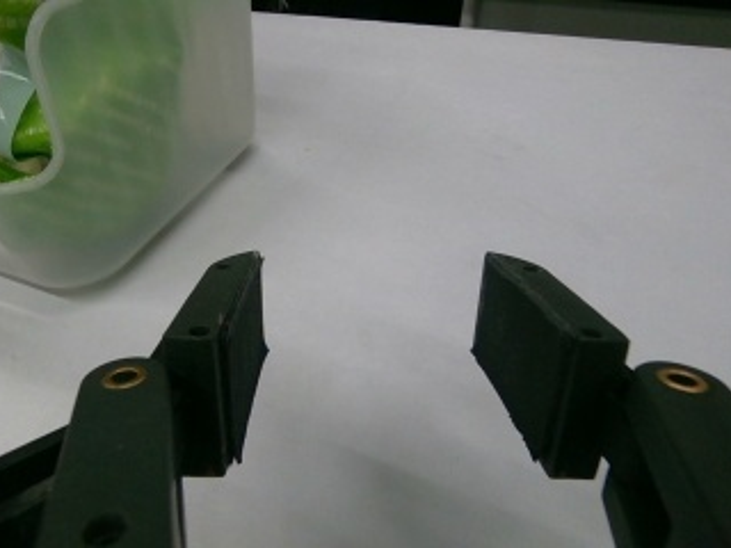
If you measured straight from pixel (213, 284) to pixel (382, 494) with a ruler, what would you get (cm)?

7.1 cm

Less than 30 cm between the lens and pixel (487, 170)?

Yes

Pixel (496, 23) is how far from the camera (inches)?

61.1 in

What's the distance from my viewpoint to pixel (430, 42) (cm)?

35.4 cm

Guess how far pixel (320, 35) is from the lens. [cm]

36.8 cm

